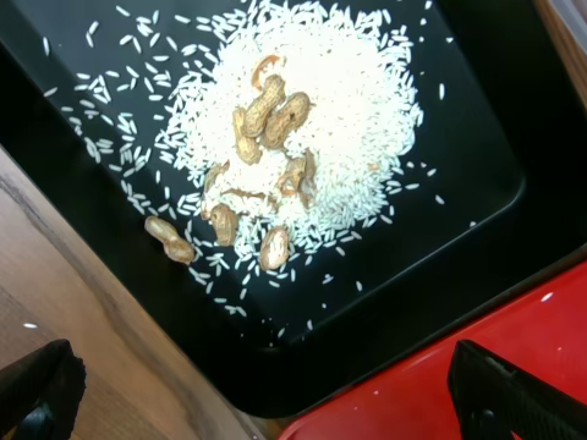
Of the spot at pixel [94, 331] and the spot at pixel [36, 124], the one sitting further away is the spot at pixel [94, 331].
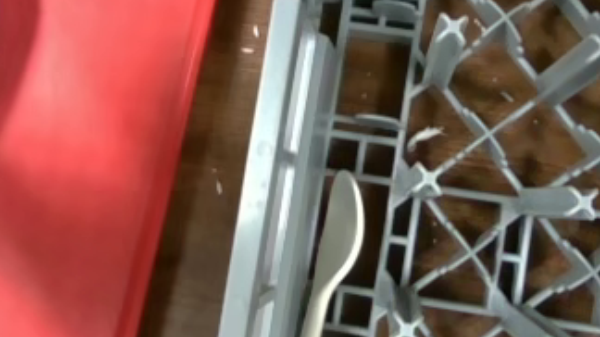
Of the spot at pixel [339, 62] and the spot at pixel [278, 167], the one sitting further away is the spot at pixel [339, 62].
